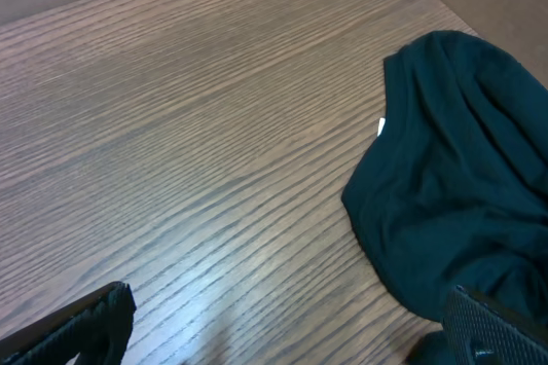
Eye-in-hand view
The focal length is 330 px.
What is the distance between the camera and the dark garment at pixel (481, 196)?
=> Approximately 274 millimeters
Need the left-right offset of the dark garment at pixel (481, 196) wrt the fingertips.
=> Right by 159 millimeters
